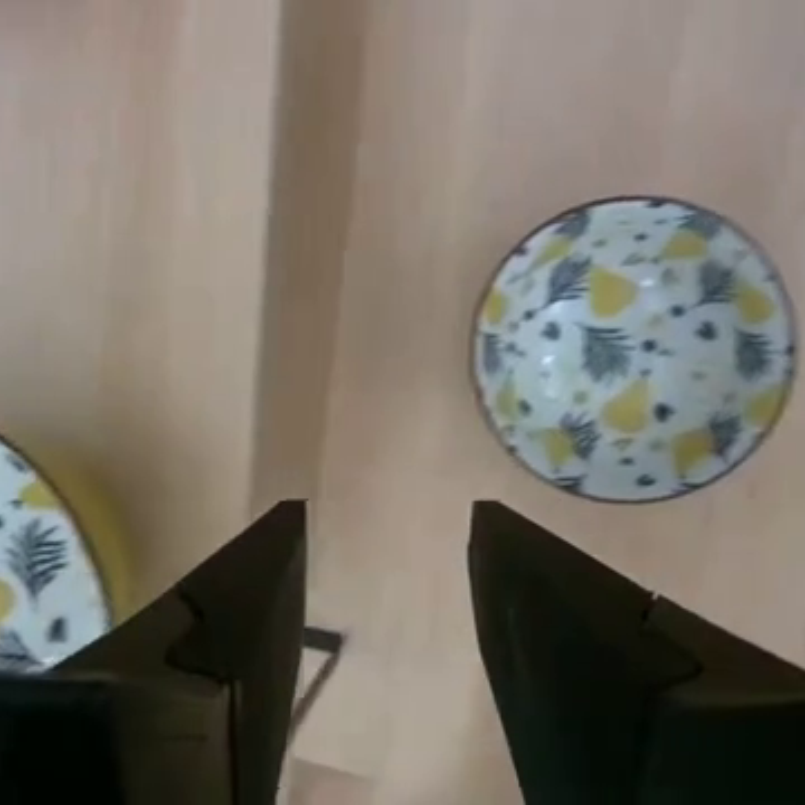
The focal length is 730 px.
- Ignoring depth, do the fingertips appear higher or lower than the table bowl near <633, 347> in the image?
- lower
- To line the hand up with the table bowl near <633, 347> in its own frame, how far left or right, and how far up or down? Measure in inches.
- 5.4 in right, 1.2 in down
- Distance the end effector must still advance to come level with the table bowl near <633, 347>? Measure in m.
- around 0.225 m
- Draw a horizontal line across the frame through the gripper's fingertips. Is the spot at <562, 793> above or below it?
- below
